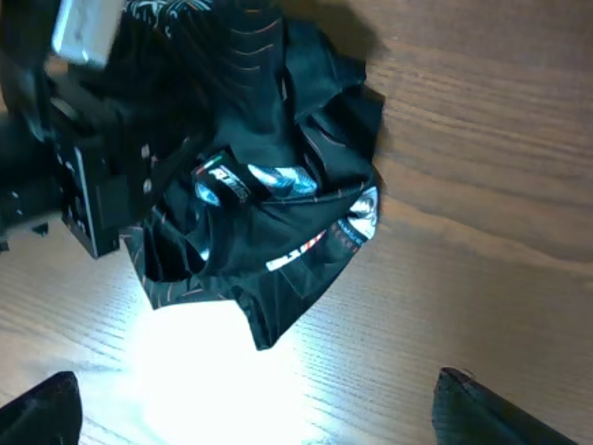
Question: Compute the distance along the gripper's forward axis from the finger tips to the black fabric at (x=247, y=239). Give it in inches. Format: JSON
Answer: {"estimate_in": 8.0}

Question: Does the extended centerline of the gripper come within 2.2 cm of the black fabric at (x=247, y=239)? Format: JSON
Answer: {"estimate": false}

